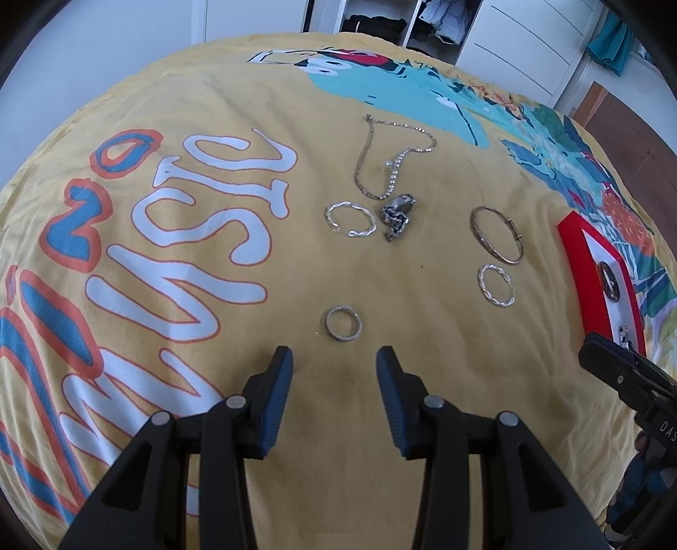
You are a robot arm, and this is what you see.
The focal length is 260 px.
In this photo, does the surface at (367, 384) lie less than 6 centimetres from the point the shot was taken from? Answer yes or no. No.
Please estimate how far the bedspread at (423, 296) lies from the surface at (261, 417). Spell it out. Thirteen centimetres.
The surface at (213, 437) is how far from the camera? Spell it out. Six centimetres.
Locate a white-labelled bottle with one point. Not visible.
